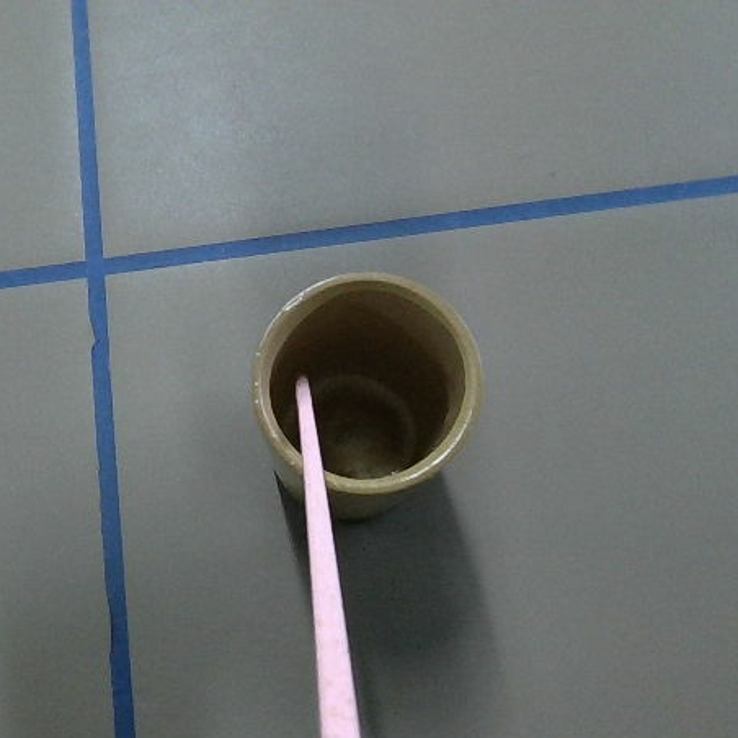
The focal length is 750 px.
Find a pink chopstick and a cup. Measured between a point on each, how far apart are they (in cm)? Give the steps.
Pink chopstick: at (338, 709), depth ≈ 13.3 cm
Cup: at (389, 358), depth ≈ 34.7 cm
Offset in the image plane ≈ 8.2 cm
Depth offset = 34.7 − 13.3 = 21.4 cm
Total distance = √(offset in the image plane² + depth offset²) = √(8.2² + 21.4²) = 22.9 cm
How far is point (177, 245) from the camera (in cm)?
42.8
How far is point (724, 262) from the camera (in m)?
0.410
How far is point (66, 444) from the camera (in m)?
0.406
